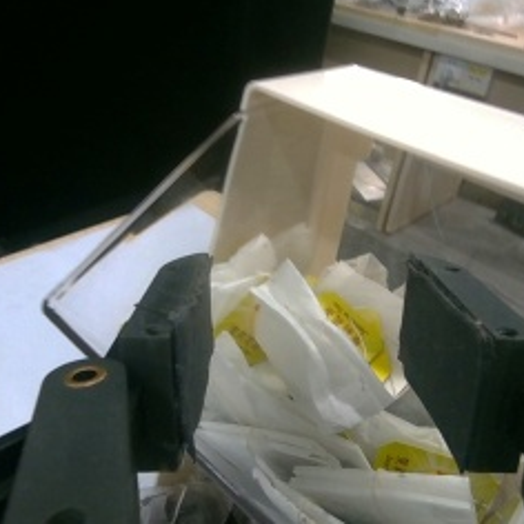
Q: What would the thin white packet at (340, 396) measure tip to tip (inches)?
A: 1.5in
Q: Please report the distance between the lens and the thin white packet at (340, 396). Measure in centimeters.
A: 10.6cm
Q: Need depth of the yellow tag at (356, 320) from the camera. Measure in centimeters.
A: 16.9cm
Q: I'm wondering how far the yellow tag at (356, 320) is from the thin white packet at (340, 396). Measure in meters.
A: 0.065m
